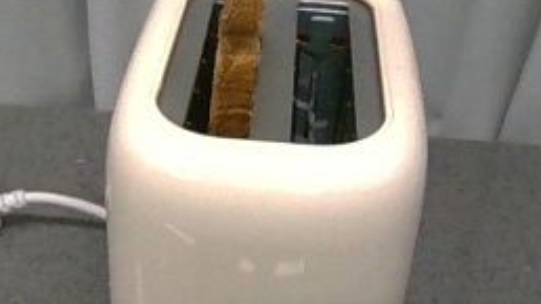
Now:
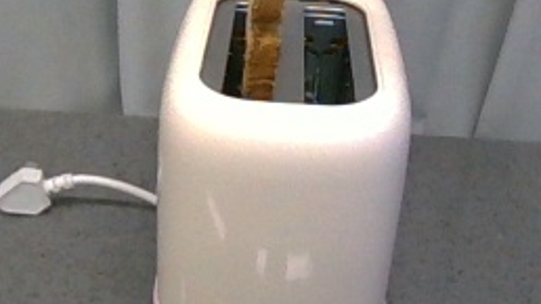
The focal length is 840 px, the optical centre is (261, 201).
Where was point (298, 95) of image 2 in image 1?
[284, 121]
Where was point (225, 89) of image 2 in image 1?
[189, 118]
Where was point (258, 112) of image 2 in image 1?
[230, 151]
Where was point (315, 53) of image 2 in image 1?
[312, 55]
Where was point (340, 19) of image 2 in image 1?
[343, 15]
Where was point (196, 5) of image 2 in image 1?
[161, 3]
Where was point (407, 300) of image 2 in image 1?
out of view
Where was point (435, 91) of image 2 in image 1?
[453, 88]
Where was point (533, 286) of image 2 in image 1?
out of view
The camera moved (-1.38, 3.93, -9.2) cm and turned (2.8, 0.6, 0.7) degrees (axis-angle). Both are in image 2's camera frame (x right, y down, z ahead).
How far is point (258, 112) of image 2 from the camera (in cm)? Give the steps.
Same point in image 1: (230, 151)
Lens distortion: small
Without the rotation = (230, 151) rotated by (-2.8, -0.6, -0.7) degrees = (221, 193)
Shift in y = 193 - 112 = 81 px
Pixels from centre = 193 - 201 = -8 px
Depth = (focal length * move down - pixels from centre * move ahead) / shift = (840 * 3.93 - (-8) * (-9.2)) / 81 = (3301.2 - 73.6) / 81 = 3227.6 / 81 = 39.8 cm
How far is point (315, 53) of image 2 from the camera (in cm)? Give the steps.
Same point in image 1: (312, 55)
Lens distortion: small
Without the rotation = (312, 55) rotated by (-2.8, -0.6, -0.7) degrees = (301, 96)
Shift in y = 96 - 53 = 43 px
Pixels from centre = 96 - 201 = -105 px
Depth = (focal length * move down - pixels from centre * move ahead) / shift = (840 * 3.93 - (-105) * (-9.2)) / 43 = (3301.2 - 966) / 43 = 2335.2 / 43 = 54.3 cm
